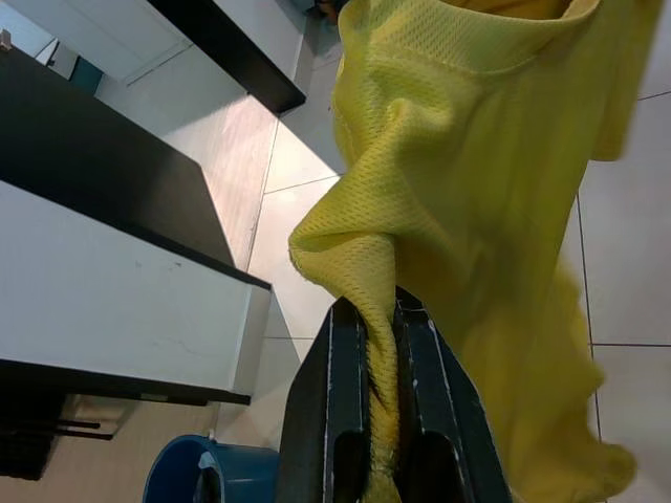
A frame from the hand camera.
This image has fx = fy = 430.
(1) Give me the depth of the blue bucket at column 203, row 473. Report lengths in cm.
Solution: 101.5cm
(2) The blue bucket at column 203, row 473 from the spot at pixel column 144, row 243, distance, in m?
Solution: 0.573m
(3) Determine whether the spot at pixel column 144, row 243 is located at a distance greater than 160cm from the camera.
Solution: No
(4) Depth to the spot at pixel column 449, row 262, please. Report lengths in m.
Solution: 0.114m
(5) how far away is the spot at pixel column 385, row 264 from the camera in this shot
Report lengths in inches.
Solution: 3.4in
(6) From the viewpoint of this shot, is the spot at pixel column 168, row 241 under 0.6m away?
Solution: No
